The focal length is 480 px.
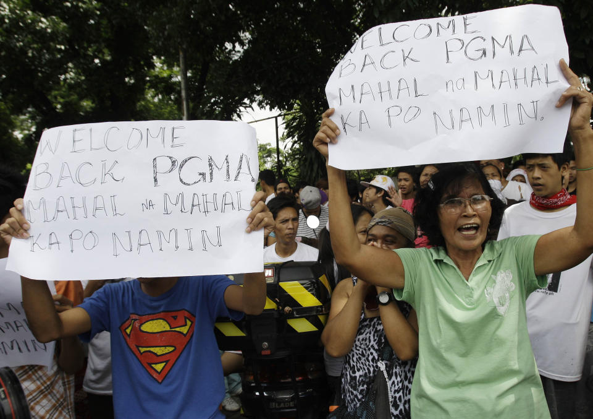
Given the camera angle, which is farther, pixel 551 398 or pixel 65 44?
pixel 65 44

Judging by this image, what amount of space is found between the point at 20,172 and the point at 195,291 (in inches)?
46.2

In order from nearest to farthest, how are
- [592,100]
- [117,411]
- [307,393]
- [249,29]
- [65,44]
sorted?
[592,100]
[117,411]
[307,393]
[249,29]
[65,44]

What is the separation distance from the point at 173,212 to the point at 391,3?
517 centimetres

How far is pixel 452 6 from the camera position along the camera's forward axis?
596 centimetres

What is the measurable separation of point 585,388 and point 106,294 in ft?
8.78

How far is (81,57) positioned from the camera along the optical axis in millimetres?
14742

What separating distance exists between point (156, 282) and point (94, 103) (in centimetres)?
1535

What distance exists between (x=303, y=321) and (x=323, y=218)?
409 cm

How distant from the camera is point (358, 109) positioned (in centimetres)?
203

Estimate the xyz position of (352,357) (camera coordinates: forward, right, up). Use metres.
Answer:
(2.32, 0.27, -0.72)

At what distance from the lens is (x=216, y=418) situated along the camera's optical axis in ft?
7.02

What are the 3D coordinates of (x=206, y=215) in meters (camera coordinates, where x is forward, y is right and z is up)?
(2.04, -0.38, -0.03)

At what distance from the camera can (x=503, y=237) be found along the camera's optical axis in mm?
3051

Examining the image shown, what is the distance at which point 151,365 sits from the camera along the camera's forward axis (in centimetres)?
216

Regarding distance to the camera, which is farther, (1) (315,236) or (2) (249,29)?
(2) (249,29)

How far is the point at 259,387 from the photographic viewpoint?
8.27 feet

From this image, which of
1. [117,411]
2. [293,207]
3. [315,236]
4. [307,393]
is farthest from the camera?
[315,236]

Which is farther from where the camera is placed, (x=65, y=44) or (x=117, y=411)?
(x=65, y=44)

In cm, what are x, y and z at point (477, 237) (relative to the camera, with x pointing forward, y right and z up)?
(200, 76, -12)

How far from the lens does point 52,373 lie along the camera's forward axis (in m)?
2.33

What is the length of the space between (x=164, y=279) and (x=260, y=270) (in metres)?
0.56

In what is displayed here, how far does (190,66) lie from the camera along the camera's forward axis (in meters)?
14.9
